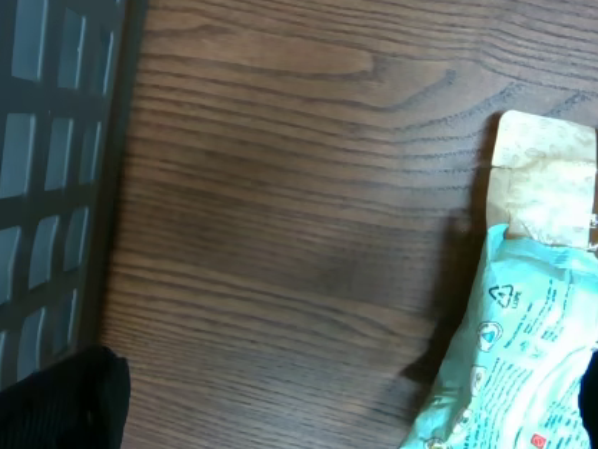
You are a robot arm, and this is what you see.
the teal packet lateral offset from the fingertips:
Right: 8 centimetres.
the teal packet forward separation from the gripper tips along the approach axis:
7 centimetres.
